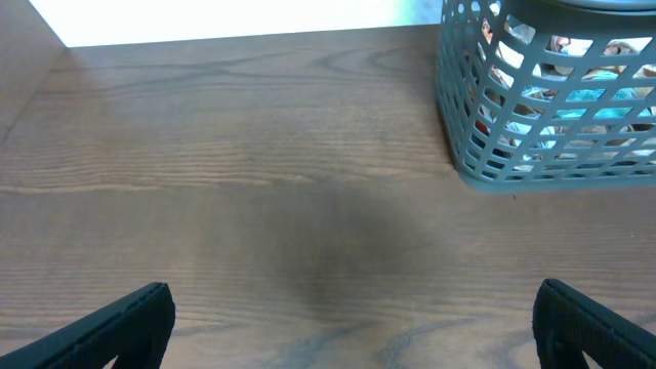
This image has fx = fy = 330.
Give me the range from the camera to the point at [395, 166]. Approx. 18.2 inches
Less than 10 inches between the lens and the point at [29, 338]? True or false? False
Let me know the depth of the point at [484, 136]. Approx. 13.4 inches
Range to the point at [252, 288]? Approx. 15.0 inches
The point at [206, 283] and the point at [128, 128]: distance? Approx. 12.3 inches
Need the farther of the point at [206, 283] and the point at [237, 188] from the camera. The point at [237, 188]
